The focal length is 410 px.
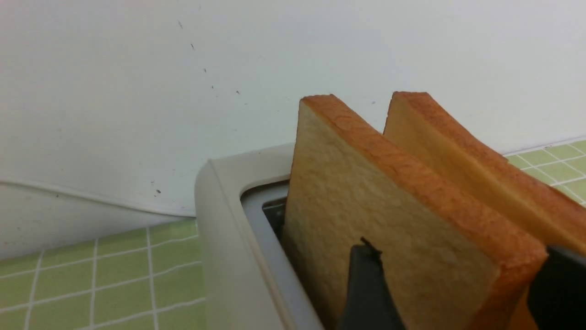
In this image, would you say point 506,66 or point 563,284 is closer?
point 563,284

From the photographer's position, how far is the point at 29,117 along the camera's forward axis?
14.62 inches

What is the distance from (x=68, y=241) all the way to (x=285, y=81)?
0.945 ft

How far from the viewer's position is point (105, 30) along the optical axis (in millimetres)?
355

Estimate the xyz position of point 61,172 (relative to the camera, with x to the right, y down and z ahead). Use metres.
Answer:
(-0.229, 0.002, 0.406)

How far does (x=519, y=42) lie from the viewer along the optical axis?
50.9 cm

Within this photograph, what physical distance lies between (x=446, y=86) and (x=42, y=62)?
422 millimetres

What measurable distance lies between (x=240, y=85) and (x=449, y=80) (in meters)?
0.254

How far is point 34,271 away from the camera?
16.43 inches

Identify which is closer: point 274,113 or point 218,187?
point 218,187

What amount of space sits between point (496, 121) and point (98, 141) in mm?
493

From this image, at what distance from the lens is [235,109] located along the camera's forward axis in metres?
0.427

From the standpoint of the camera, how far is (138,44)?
36.8 cm

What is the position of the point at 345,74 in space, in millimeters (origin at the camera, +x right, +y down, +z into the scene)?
(53, -103, 447)

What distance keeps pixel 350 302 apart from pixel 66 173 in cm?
40.0

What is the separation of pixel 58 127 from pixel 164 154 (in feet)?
0.320

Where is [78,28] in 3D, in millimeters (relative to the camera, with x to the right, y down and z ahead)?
(-181, -119, 348)

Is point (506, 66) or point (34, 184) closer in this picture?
point (34, 184)

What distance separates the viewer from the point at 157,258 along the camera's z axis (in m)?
0.437

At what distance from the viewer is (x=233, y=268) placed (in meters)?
0.191

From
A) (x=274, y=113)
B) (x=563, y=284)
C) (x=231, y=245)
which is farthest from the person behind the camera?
(x=274, y=113)

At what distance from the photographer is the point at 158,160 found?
43.1 cm

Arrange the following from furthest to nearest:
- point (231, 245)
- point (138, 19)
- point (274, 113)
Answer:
point (274, 113), point (138, 19), point (231, 245)
